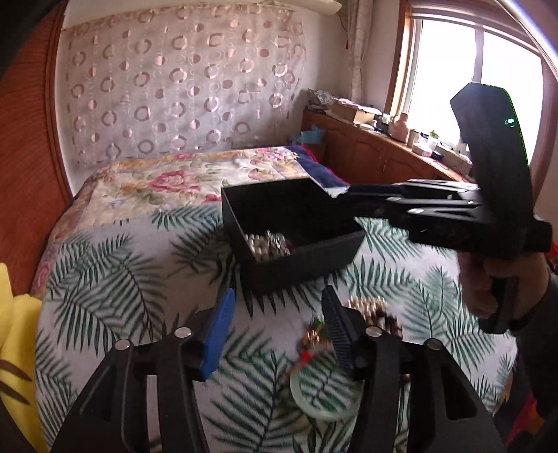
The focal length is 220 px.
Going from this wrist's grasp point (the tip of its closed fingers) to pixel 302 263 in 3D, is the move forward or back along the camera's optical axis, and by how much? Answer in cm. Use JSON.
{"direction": "forward", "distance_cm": 6.6}

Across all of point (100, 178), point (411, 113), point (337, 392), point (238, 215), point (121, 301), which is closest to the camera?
point (337, 392)

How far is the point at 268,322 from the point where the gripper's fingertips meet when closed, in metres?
0.07

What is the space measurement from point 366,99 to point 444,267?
6.830 feet

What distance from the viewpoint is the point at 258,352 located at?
0.16 m

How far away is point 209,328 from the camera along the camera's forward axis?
0.08m

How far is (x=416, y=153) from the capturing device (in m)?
1.14

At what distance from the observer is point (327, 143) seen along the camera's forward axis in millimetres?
1802

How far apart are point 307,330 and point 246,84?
6.725 ft

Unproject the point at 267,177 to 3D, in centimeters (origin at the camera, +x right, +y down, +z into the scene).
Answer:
(-5.8, -30.5, 106.0)

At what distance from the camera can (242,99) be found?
5.438 ft

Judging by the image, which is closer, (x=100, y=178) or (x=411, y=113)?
(x=100, y=178)

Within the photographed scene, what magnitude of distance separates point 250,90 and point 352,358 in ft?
6.93

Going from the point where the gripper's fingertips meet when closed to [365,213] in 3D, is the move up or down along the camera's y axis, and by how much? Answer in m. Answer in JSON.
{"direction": "up", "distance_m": 0.052}

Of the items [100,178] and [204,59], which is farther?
[204,59]

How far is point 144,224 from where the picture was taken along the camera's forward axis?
26.5cm

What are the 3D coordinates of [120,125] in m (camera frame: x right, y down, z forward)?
(-1.370, -0.971, 1.287)

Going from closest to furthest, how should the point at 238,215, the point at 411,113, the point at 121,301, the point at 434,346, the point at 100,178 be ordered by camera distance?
the point at 434,346 < the point at 121,301 < the point at 238,215 < the point at 100,178 < the point at 411,113

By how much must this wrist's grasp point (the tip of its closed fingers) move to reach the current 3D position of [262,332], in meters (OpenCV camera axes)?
(-0.014, 0.050, 0.048)

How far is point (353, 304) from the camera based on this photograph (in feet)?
0.67

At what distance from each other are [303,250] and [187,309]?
12.3cm

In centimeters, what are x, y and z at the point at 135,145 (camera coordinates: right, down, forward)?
(-128.1, -82.5, 148.1)

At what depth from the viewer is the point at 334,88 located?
1.89 meters

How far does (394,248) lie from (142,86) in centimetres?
202.8

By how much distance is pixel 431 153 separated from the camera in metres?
1.16

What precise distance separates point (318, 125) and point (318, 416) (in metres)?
2.14

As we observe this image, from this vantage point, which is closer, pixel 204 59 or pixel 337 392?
pixel 337 392
